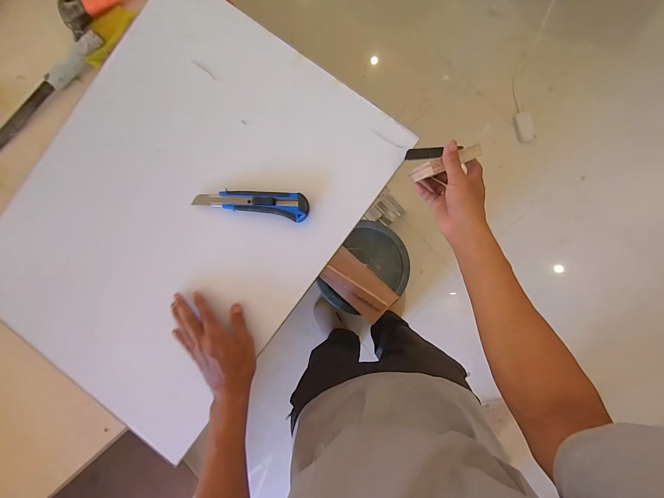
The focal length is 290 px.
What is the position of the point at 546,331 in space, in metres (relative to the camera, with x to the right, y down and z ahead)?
(0.240, 0.092, 0.328)

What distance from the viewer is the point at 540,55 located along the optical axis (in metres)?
1.146

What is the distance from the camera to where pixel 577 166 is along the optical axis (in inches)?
45.96

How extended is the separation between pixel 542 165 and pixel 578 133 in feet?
0.523

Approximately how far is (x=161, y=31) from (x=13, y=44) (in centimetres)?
25.2

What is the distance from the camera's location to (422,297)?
121.8cm

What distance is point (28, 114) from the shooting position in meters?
0.491

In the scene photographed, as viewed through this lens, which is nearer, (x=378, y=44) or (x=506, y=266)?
(x=506, y=266)

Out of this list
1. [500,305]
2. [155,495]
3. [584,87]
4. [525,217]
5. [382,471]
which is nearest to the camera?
[382,471]

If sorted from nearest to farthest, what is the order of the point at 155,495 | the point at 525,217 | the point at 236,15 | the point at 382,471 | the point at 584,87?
the point at 382,471 < the point at 236,15 < the point at 155,495 < the point at 584,87 < the point at 525,217

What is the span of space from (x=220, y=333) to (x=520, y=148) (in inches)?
51.87

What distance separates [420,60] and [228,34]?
3.562 ft

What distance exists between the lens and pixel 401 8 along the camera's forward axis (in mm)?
1229

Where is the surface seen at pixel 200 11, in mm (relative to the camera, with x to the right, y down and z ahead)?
(-203, -366, 453)

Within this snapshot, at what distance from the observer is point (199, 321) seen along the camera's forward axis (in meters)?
0.423

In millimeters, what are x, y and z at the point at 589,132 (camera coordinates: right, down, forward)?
(1013, -458, 1155)

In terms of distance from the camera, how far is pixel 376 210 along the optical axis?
1.137 meters

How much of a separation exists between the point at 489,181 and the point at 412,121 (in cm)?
45.1

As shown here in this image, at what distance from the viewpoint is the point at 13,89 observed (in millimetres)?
481

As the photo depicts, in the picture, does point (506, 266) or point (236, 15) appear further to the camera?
point (236, 15)

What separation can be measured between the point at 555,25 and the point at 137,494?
219.6 cm

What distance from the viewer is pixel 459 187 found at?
0.383m

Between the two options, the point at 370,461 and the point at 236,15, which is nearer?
the point at 370,461
